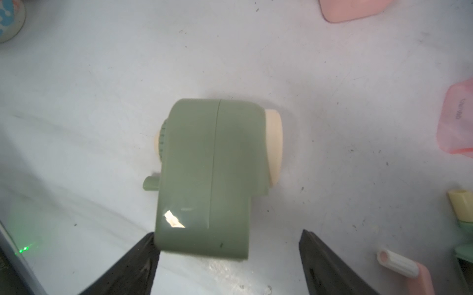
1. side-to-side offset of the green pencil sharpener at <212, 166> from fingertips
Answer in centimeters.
0.9 centimetres to the left
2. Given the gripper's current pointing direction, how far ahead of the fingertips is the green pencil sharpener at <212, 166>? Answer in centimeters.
0.7 centimetres
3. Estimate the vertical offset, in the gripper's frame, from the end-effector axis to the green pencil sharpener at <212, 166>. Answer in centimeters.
4.3 centimetres up
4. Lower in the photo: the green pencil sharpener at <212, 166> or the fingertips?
the fingertips
